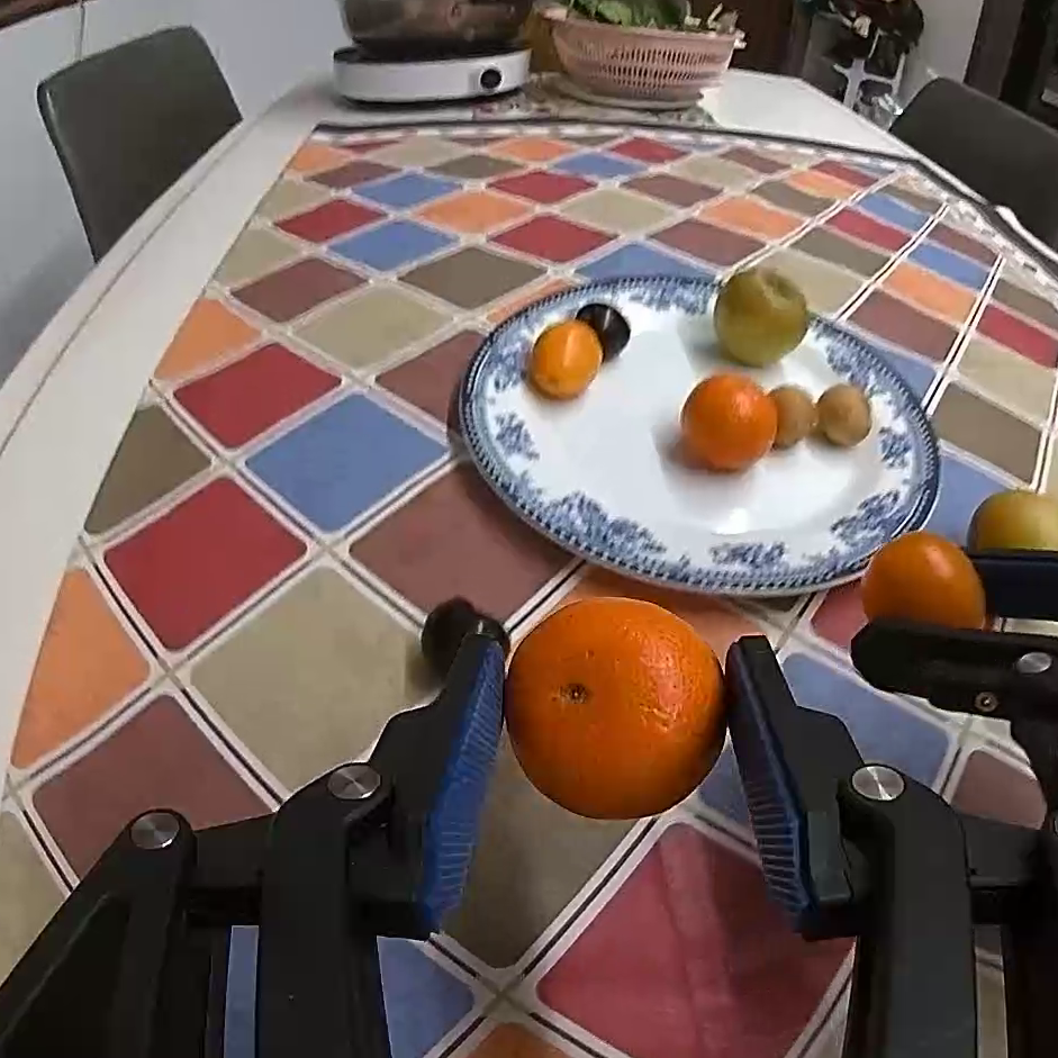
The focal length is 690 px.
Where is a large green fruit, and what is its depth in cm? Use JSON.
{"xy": [762, 310], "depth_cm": 32.2}
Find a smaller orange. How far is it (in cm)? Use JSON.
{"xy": [731, 417], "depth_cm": 27.1}
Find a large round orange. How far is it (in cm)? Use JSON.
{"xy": [612, 690], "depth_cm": 10.8}
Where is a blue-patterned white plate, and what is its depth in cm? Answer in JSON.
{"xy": [594, 472], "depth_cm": 27.9}
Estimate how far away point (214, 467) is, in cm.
26.4
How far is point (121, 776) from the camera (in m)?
0.163
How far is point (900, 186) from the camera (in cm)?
65.8
